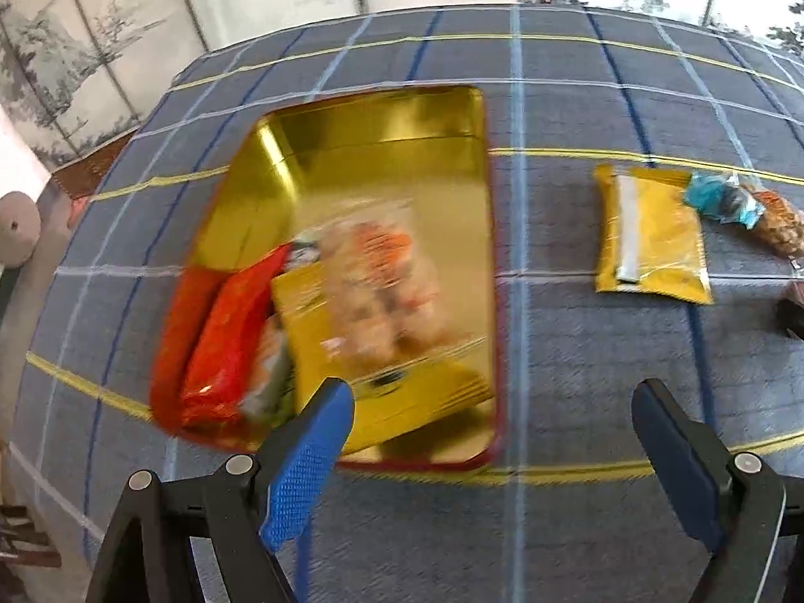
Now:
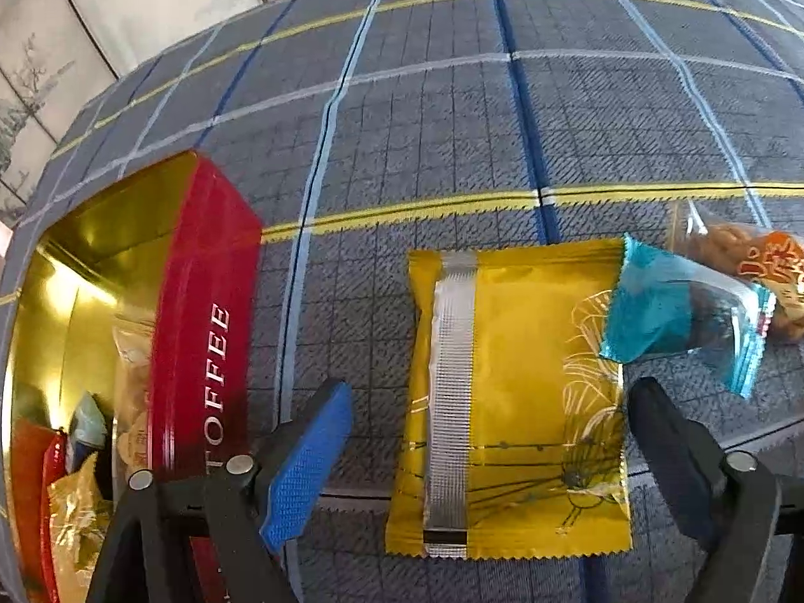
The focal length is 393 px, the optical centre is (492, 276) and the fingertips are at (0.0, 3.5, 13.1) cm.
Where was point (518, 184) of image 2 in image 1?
[637, 150]
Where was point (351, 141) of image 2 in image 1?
[535, 113]
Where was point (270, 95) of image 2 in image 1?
[455, 75]
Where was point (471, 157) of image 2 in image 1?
[610, 134]
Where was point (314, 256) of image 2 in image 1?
[530, 165]
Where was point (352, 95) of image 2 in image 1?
[527, 89]
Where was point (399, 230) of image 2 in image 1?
[578, 160]
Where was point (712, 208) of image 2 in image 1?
[733, 175]
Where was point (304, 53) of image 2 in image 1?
[473, 54]
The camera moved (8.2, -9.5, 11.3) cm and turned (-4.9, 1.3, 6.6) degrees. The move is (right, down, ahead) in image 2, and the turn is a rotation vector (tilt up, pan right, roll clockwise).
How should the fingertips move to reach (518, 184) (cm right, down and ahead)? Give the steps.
In image 1: (637, 150)
Lens distortion: too large to triangulate
Depth by eye ~ 15.7 cm
Right of the camera = (x - centre x) * depth / focal length = (518 - 492) * 15.7 / 393 = 1.0 cm
Down from the camera = (y - centre y) * depth / focal length = (184 - 276) * 15.7 / 393 = -3.7 cm
From the fingertips = (right, down, depth) - fingertips = (1.0, -3.7, 15.7) - (0.0, 3.5, 13.1) = (1.0, -7.2, 2.6) cm
Between the fingers? no
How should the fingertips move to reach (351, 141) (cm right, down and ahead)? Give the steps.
In image 1: (535, 113)
Lens distortion: too large to triangulate
Depth by eye ~ 17.6 cm
Right of the camera ~ -6.9 cm
Down from the camera ~ -6.6 cm
From the fingertips = (right, down, depth) - fingertips = (-6.9, -6.6, 17.6) - (0.0, 3.5, 13.1) = (-6.9, -10.1, 4.5) cm
Between the fingers? no
